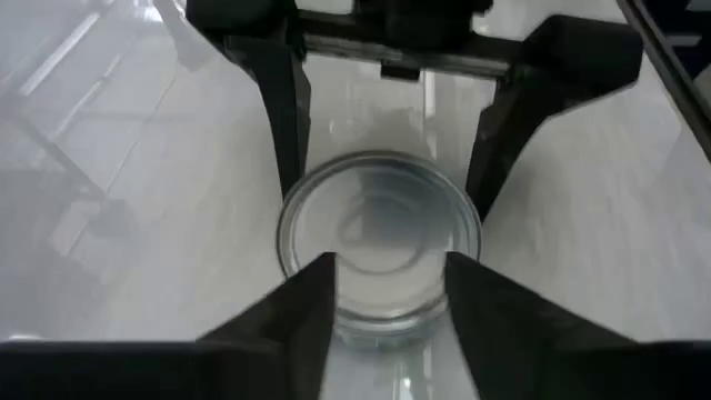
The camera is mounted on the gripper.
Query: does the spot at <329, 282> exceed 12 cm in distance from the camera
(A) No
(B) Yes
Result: (A)
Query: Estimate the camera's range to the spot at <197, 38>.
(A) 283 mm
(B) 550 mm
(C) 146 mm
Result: (A)
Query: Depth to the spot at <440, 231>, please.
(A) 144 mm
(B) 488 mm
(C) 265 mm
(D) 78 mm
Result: (A)
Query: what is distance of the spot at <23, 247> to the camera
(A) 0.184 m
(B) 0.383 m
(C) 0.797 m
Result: (A)
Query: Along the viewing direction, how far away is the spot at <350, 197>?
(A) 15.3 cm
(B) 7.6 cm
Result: (A)
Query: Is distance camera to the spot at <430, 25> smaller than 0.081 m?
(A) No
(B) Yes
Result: (A)
